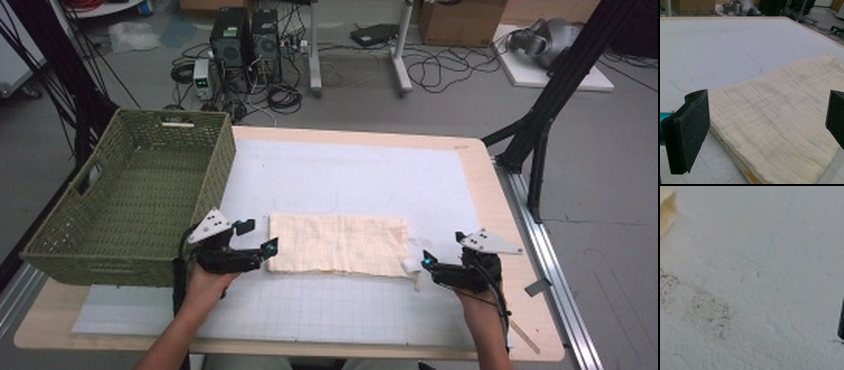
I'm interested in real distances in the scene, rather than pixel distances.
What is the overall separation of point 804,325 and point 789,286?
0.023 m

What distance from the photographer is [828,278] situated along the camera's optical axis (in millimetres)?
201

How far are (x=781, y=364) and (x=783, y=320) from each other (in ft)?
0.075

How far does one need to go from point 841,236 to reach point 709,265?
85 mm

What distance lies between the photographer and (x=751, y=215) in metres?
0.220

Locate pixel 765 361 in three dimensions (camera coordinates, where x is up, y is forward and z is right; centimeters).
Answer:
(-3.6, 16.0, 0.5)

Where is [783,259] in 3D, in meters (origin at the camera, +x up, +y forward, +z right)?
(0.010, 0.203, 0.016)

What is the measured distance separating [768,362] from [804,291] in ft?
0.155

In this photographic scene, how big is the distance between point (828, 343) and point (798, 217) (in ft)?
0.284

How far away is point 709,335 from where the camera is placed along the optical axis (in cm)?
16.0

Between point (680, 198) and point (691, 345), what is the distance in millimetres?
103

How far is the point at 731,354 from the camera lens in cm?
15.7

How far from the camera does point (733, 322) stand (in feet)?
0.553

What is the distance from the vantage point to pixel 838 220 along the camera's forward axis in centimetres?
23.6

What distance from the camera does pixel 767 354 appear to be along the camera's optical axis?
0.162 metres

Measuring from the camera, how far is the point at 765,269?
0.195 metres

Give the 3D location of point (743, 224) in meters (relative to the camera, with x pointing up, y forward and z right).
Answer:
(0.032, 0.214, -0.006)

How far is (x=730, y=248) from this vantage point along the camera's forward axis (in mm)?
198
